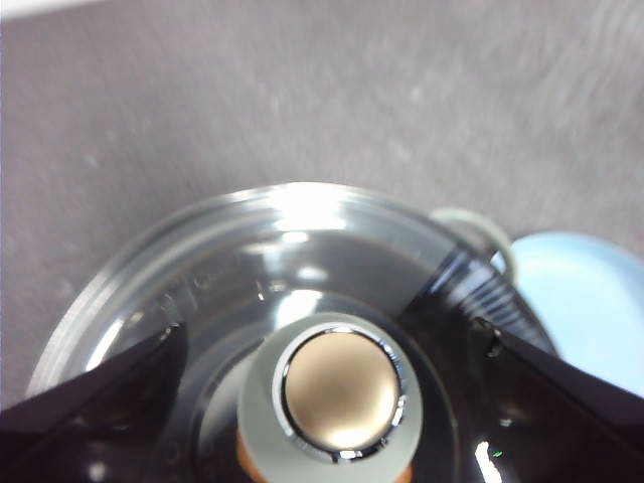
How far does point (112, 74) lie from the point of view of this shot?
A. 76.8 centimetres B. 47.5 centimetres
B. 47.5 centimetres
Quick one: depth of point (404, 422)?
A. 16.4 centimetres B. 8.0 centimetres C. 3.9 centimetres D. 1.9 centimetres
A. 16.4 centimetres
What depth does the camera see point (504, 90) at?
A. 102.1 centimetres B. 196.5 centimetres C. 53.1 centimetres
C. 53.1 centimetres
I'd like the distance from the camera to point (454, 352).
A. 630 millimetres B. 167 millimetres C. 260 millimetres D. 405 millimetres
C. 260 millimetres
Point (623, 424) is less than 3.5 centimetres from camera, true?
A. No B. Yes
A. No
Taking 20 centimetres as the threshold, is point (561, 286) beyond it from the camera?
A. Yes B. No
A. Yes
